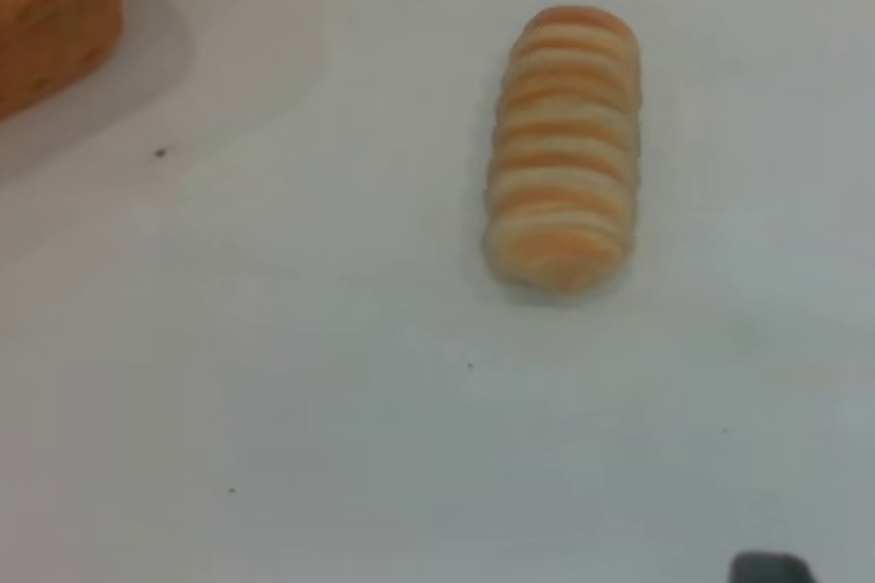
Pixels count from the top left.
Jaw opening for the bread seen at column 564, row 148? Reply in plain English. Roughly 6cm.
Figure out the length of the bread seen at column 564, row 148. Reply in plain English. My estimate is 13cm.
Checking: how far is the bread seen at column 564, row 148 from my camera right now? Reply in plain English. Maybe 50cm.
